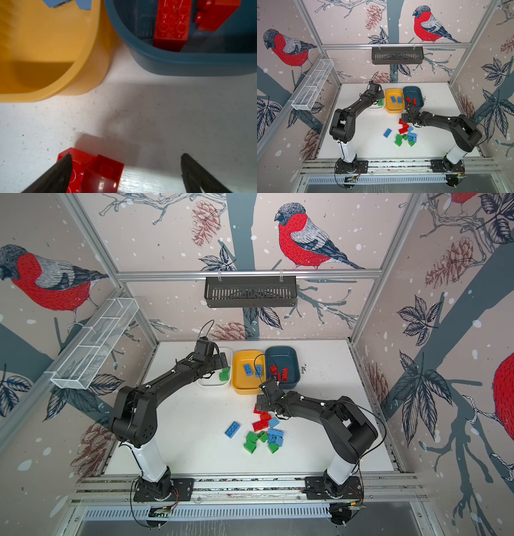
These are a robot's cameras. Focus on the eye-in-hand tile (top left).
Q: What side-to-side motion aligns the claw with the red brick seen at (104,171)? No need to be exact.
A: That's 2 centimeters left.
